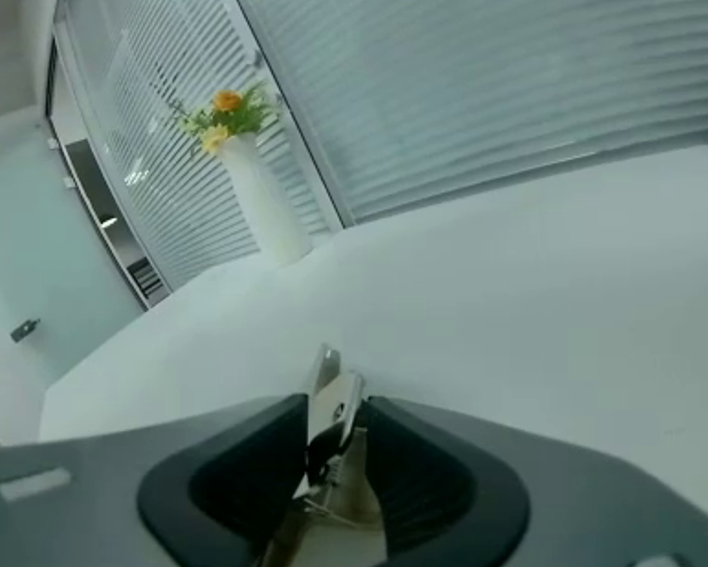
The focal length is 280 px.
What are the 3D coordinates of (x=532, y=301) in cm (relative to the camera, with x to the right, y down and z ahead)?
(13.2, 1.5, 18.8)

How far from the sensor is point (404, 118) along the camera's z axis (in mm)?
408

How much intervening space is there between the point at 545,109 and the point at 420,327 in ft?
1.21

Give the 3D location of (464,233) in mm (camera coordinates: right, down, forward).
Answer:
(135, -59, 322)

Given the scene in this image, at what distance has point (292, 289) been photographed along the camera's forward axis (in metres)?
0.39

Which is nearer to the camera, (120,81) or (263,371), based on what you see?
(263,371)

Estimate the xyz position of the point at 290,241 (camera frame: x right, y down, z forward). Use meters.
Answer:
(-0.113, -0.075, 0.481)

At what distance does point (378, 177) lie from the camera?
0.49 meters

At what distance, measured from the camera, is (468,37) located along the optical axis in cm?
29.6

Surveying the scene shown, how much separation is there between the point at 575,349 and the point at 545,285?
0.07 metres

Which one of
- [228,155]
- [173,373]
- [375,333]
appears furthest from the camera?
[228,155]

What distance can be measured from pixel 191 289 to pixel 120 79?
2.623 ft

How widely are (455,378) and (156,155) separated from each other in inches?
40.31

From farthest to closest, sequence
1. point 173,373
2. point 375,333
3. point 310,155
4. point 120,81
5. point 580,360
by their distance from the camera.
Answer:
point 120,81 > point 310,155 > point 173,373 > point 375,333 > point 580,360

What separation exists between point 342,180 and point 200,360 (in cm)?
40.4

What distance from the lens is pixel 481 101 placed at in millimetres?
345

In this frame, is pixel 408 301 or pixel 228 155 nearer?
pixel 408 301

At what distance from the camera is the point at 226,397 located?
0.23 meters

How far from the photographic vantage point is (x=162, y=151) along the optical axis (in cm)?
70.3

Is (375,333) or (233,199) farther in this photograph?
(233,199)

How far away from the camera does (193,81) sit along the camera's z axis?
0.52 m

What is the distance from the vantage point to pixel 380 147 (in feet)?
1.49

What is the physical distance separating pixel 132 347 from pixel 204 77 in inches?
24.62
